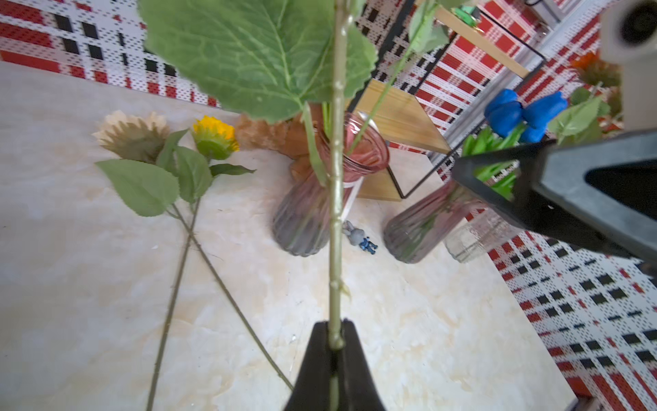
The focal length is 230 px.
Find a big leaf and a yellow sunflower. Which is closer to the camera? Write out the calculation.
Big leaf: pixel (144, 184), depth ≈ 32.0 cm
Yellow sunflower: pixel (213, 133), depth ≈ 38.9 cm
Compare the depths: 32.0 < 38.9
Answer: big leaf
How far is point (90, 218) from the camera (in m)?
0.298
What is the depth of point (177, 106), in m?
0.468
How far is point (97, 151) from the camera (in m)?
0.349
